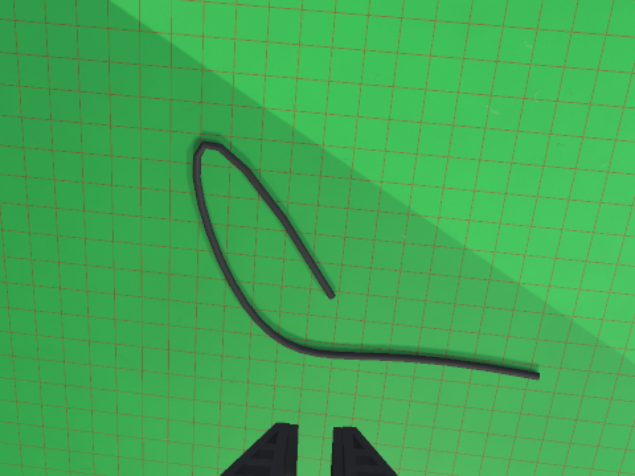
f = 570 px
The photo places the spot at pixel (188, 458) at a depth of 285 mm.
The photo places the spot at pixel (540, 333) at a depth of 253 mm.
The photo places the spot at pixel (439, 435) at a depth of 272 mm.
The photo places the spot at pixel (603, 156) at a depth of 229 mm.
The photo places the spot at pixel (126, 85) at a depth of 232 mm.
